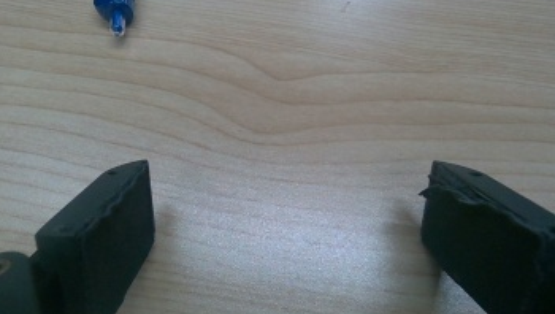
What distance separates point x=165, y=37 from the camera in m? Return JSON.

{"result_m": 0.140}

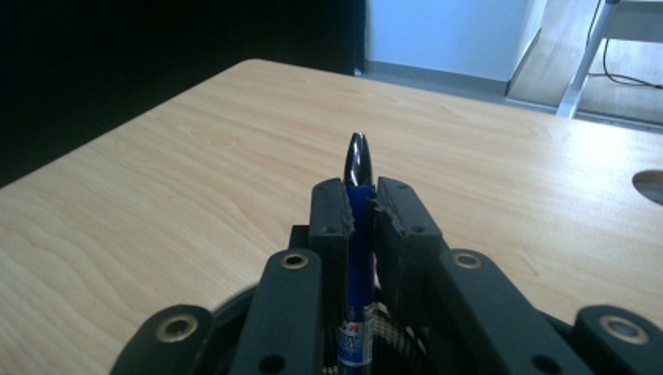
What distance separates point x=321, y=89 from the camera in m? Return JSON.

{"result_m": 0.460}

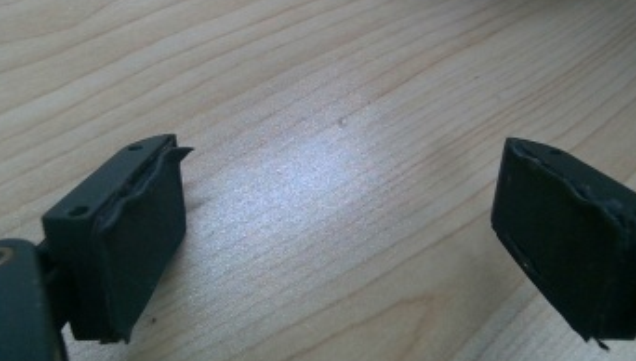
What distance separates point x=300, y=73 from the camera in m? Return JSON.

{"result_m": 0.130}

